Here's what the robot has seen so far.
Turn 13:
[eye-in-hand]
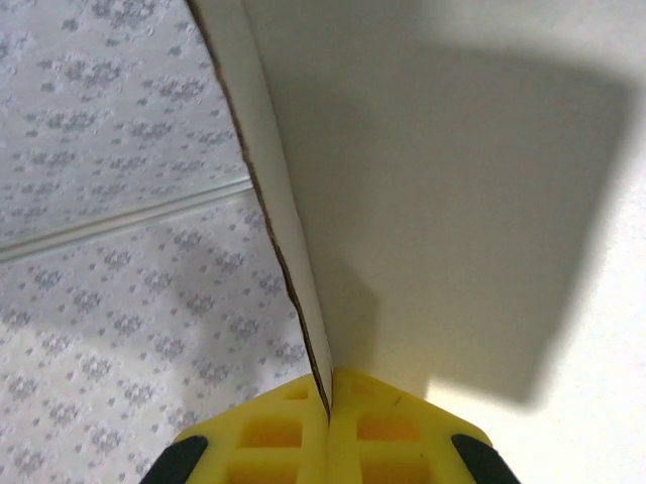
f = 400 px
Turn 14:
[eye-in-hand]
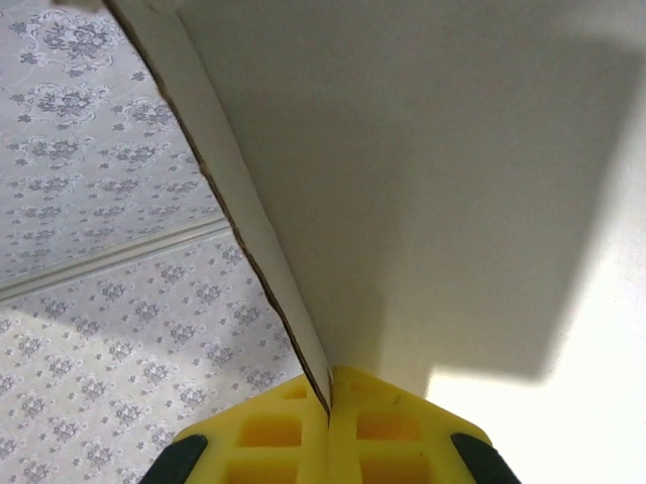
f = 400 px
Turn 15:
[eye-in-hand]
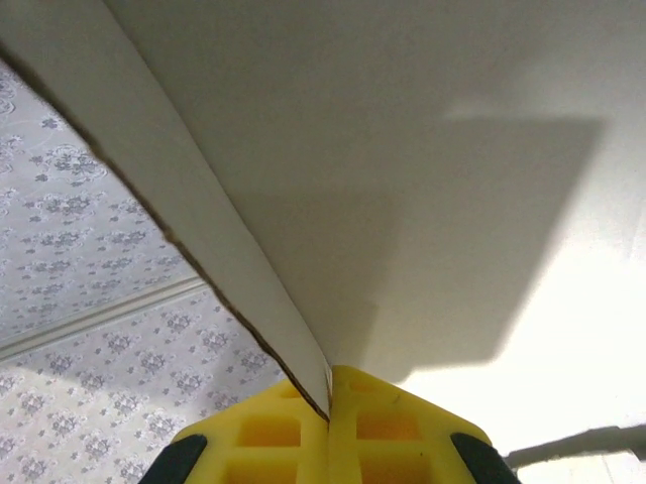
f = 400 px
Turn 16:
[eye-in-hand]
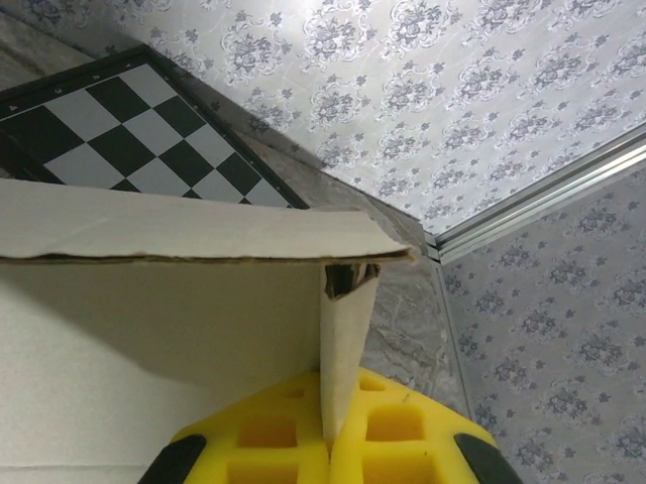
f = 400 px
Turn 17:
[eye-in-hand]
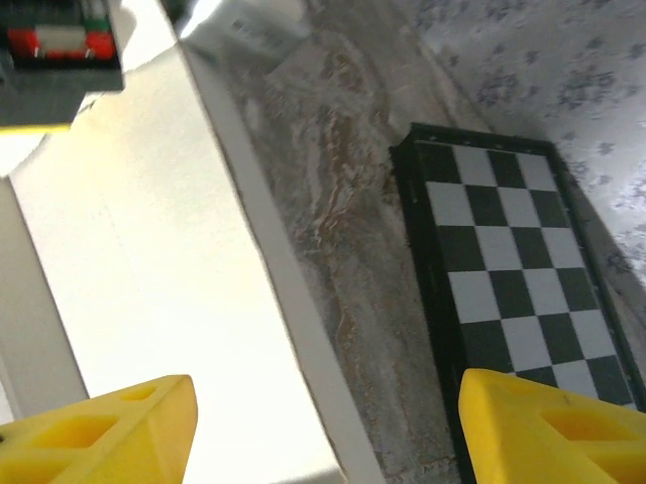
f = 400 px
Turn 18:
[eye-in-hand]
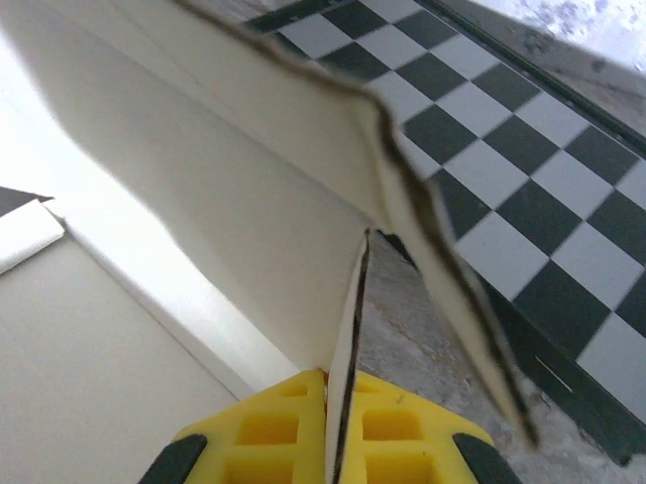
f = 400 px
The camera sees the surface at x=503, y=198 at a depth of 23.1 centimetres.
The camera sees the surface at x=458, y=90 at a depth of 27.5 centimetres.
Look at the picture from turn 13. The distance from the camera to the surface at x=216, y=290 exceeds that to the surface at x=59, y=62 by 30.5 centimetres.
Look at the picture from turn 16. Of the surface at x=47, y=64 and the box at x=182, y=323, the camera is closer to the box at x=182, y=323.
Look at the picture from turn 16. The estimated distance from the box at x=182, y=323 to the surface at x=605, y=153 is 65.9 centimetres.
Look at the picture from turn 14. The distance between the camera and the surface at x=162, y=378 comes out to 70.3 centimetres.
